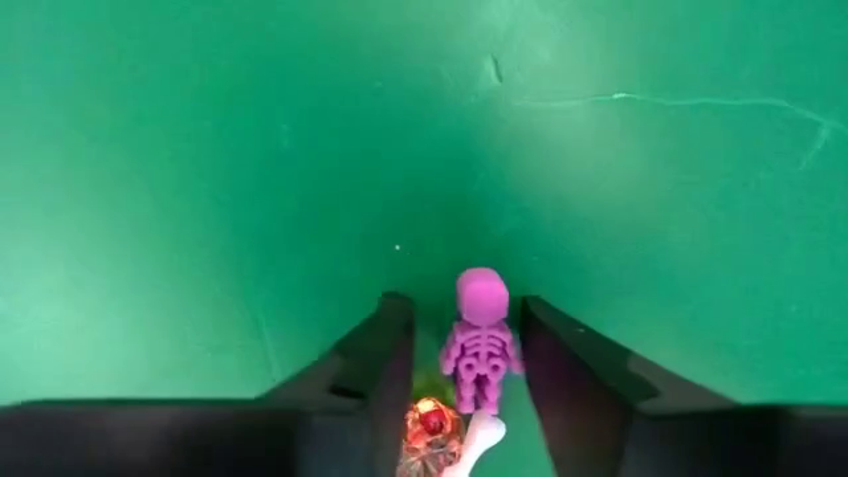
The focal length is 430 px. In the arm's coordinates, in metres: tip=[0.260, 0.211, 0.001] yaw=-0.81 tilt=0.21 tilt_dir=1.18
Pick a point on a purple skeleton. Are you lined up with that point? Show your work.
Purple skeleton: at (478, 342)
Where the gripper would land: (471, 311)
Offset right in the image ≈ 0.001 m
Offset up in the image ≈ -0.002 m
Image right, in the arm's axes = (cos(yaw), sin(yaw)) = (cos(-0.81), sin(-0.81)) = (0.689, -0.724)
Image up, in the arm's axes = (-sin(yaw), cos(yaw)) = (0.724, 0.689)
Move = offset right · image right + offset up · image up = 0.001 · (0.689, -0.724) + (-0.002) · (0.724, 0.689) = (-0.001, -0.002) m
New position = tip + move = (0.260, 0.211) + (-0.001, -0.002) = (0.259, 0.209) m
Distance to move = √((-0.001)² + (-0.002)²) = 0.002 m
Lined up (within 0.02 m)? 0.002 < 0.02, so yes
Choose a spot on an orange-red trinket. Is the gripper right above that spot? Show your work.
Orange-red trinket: at (431, 427)
Where the gripper would land: (471, 311)
Offset right in the image ≈ -0.010 m
Offset up in the image ≈ -0.026 m
Image right, in the arm's axes = (cos(yaw), sin(yaw)) = (cos(-0.81), sin(-0.81)) = (0.689, -0.724)
Image up, in the arm's axes = (-sin(yaw), cos(yaw)) = (0.724, 0.689)
Move = offset right · image right + offset up · image up = -0.010 · (0.689, -0.724) + (-0.026) · (0.724, 0.689) = (-0.026, -0.011) m
New position = tip + move = (0.260, 0.211) + (-0.026, -0.011) = (0.234, 0.200) m
Distance to move = √((-0.026)² + (-0.011)²) = 0.028 m
Lined up (within 0.02 m)? 0.028 ≥ 0.02, so no
